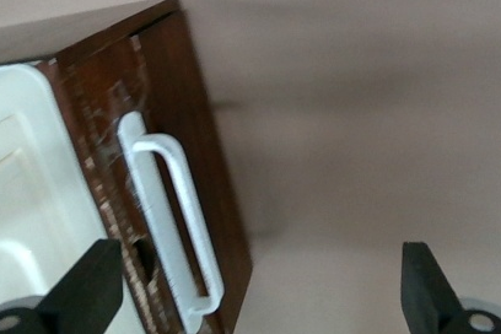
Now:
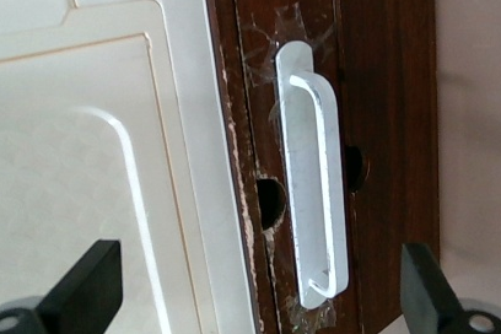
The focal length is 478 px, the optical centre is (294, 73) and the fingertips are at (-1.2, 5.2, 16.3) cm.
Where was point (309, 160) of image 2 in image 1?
[164, 208]
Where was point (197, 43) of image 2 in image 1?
[57, 143]
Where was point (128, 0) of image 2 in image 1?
out of view
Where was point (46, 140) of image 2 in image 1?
out of view
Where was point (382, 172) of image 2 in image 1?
[203, 196]
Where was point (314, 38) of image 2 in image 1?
[137, 105]
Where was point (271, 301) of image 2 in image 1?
out of view
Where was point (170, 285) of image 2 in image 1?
out of view
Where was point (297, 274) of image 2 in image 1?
[179, 309]
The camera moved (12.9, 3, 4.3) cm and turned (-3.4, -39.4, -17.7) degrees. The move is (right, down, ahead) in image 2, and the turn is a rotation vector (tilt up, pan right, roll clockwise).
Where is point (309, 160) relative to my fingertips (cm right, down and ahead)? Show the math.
Same point in image 1: (164, 208)
Lens distortion: small
Corrected for the turn = (164, 208) rotated by (3.4, 39.4, 17.7) degrees = (469, 187)
Parallax in x = 469 − 309 = 160 px
Pixels from centre = 469 − 294 = 175 px
Depth = (focal length × move right − pixels from centre × move ahead) ÷ parallax = (478 × 12.9 − 175 × 4.3) ÷ 160 = (6166.2 − 752.5) ÷ 160 = 5413.7 ÷ 160 = 33.8 cm
Right of the camera = (x − centre x) × depth ÷ focal length = (309 − 294) × 33.8 ÷ 478 = 1.1 cm
Down from the camera = (y − centre y) × depth ÷ focal length = (160 − 73) × 33.8 ÷ 478 = 6.2 cm
Offset = (right, down, depth) − fingertips = (1.1, 6.2, 33.8) − (-1.2, 5.2, 16.3) = (2.3, 1.0, 17.5) cm
Would the fingertips close on that exact spot? no
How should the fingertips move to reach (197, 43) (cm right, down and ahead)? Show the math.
Same point in image 1: (57, 143)
Lens distortion: small
Corrected for the turn = (57, 143) rotated by (3.4, 39.4, 17.7) degrees = (395, 90)
Parallax in x = 395 − 197 = 198 px
Pixels from centre = 395 − 294 = 101 px
Depth = (focal length × move right − pixels from centre × move ahead) ÷ parallax = (478 × 12.9 − 101 × 4.3) ÷ 198 = (6166.2 − 434.3) ÷ 198 = 5731.9 ÷ 198 = 28.9 cm
Right of the camera = (x − centre x) × depth ÷ focal length = (197 − 294) × 28.9 ÷ 478 = -5.9 cm
Down from the camera = (y − centre y) × depth ÷ focal length = (43 − 73) × 28.9 ÷ 478 = -1.8 cm
Offset = (right, down, depth) − fingertips = (-5.9, -1.8, 28.9) − (-1.2, 5.2, 16.3) = (-4.7, -7.0, 12.6) cm
Would the fingertips close on that exact spot? no
